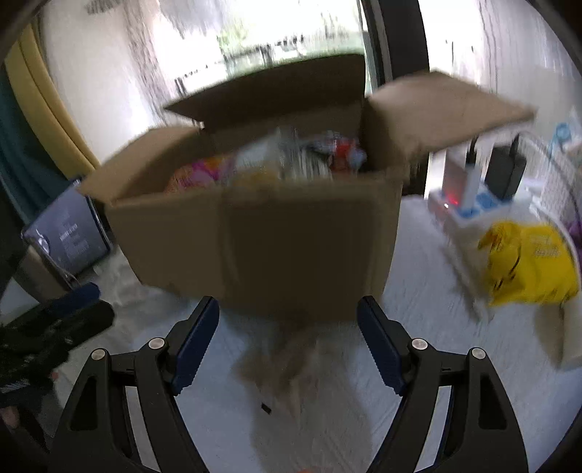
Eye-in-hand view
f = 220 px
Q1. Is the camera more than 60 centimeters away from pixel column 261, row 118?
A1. No

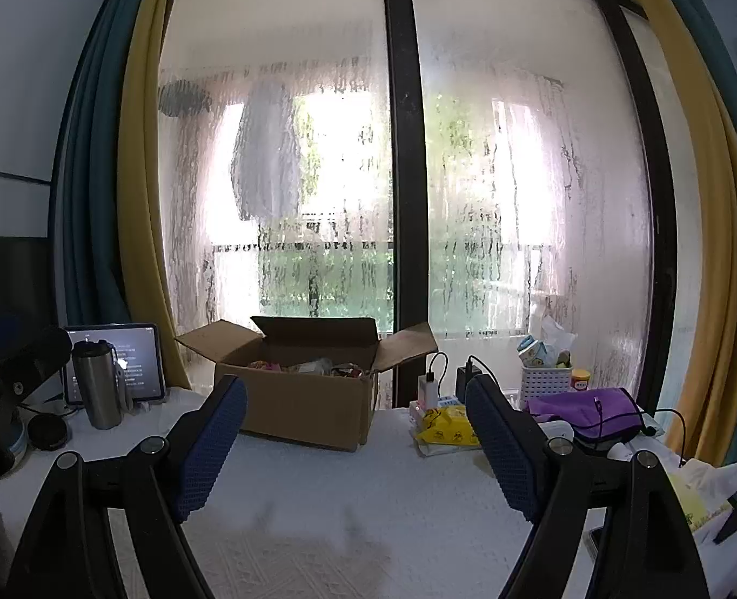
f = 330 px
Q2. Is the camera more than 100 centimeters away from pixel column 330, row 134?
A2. No

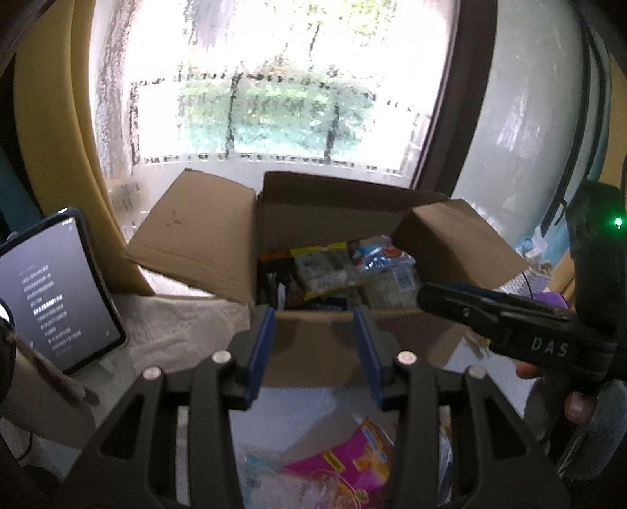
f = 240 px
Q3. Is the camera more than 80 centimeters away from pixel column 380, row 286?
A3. No

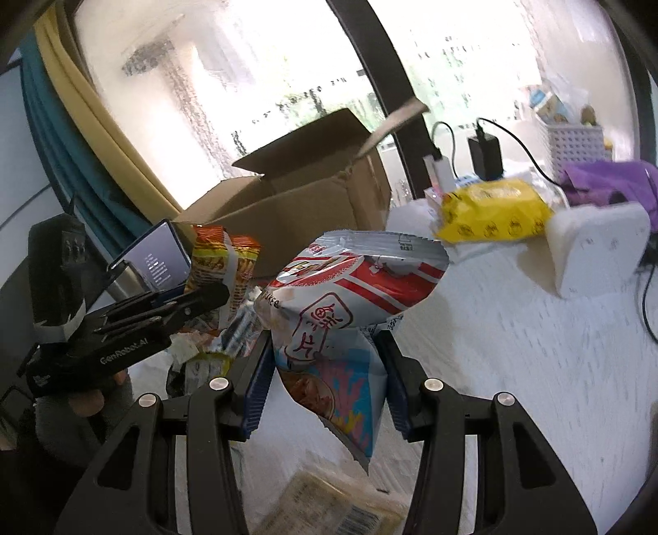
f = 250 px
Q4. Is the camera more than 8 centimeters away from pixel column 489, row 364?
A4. Yes

